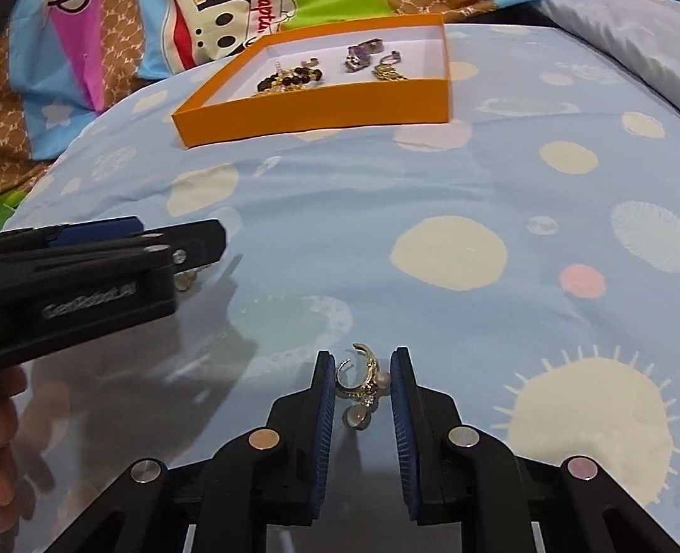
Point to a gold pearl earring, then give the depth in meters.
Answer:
[362, 381], 0.125 meters

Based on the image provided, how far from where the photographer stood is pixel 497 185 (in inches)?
7.20

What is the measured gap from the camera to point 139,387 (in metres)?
0.151

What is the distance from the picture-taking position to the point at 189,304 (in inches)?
6.90

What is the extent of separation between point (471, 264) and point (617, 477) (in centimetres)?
10.2

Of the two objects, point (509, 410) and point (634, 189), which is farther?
point (634, 189)

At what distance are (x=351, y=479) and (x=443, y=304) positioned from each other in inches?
2.86

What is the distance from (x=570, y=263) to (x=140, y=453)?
0.193 meters

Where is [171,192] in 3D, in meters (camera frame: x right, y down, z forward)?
(-0.117, -0.057, 0.248)

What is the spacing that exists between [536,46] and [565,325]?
1.115 feet

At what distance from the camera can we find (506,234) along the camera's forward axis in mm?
161

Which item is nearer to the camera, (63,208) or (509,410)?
(509,410)

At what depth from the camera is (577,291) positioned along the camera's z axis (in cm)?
13.4

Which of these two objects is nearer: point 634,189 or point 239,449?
point 239,449

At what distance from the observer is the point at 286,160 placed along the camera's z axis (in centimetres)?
23.7

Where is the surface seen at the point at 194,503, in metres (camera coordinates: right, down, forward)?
(-0.029, 0.045, 0.064)

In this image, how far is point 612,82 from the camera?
0.245 meters

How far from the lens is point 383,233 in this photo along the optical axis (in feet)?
0.581
